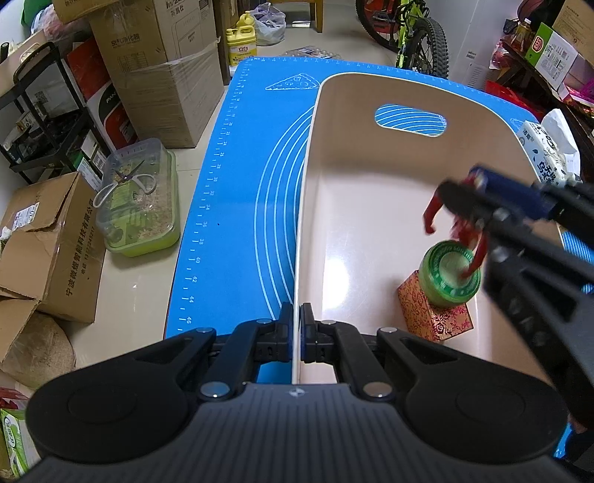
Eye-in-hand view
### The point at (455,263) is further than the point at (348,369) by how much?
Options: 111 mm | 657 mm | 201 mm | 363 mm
111 mm

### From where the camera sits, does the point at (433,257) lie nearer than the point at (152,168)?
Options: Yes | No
Yes

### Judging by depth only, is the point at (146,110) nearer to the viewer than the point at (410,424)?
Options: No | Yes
No

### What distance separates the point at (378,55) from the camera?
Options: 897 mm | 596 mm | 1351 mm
1351 mm

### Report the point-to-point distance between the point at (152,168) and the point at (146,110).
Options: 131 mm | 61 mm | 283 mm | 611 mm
283 mm

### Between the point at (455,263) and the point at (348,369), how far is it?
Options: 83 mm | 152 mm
152 mm

